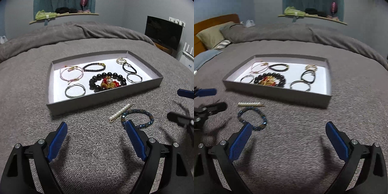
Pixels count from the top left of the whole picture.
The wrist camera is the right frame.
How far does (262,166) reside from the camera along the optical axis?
9.8 cm

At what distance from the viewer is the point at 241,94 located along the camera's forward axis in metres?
0.215

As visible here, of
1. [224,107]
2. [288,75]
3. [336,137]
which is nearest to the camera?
[336,137]

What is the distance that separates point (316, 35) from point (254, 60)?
512 millimetres

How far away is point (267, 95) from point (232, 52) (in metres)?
0.625

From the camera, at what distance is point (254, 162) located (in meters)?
0.101

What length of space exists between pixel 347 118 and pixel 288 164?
5.35 inches

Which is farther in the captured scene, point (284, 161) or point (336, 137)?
point (284, 161)

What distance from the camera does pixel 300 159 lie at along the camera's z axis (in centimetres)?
10.7

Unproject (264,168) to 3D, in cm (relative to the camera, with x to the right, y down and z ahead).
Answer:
(-3.6, 10.1, 9.6)

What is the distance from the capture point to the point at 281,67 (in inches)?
12.01

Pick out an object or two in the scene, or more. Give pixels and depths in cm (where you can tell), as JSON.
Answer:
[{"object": "hair clip", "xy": [251, 104], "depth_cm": 18.9}, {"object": "tray", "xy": [277, 93], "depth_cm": 18.4}, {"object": "dark blue beaded bracelet", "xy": [252, 118]}]

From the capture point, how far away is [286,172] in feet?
0.309

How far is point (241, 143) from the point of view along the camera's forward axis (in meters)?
0.076

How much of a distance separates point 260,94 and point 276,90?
0.165 ft

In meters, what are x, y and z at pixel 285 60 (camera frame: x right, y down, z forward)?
(-0.019, -0.135, 0.327)

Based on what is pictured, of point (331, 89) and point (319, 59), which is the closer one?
point (331, 89)

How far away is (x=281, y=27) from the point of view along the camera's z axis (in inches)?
29.82
